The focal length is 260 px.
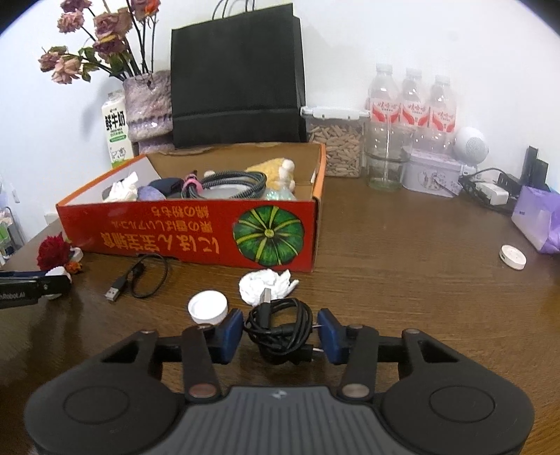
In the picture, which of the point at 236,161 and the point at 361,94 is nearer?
the point at 236,161

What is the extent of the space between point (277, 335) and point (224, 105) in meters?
0.427

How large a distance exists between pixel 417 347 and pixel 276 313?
0.123 m

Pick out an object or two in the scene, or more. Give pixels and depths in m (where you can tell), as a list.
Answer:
- purple pack [539,224]
- coiled black cable [280,324]
- white puck [513,256]
- small white cap [207,307]: 0.185 m
- crumpled white paper ball [266,285]
- tin [431,172]: 0.371 m

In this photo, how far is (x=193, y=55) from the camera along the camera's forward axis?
14.24 inches

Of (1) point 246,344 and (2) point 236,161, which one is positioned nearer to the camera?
(1) point 246,344

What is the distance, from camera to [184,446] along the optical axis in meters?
0.036

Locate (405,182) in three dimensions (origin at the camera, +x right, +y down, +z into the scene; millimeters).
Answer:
(214, -120, 400)

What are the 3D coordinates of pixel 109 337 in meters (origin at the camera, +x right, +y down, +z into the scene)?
(-0.138, 0.068, 0.169)

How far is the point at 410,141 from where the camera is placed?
1.278 ft

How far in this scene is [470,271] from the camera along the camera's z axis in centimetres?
21.9

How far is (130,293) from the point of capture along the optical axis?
212mm

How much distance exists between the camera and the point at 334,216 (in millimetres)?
321

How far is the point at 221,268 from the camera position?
0.238m

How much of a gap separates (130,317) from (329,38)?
0.565 meters

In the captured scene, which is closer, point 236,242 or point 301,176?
point 236,242

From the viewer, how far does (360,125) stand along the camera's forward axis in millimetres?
385

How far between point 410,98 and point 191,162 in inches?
16.78
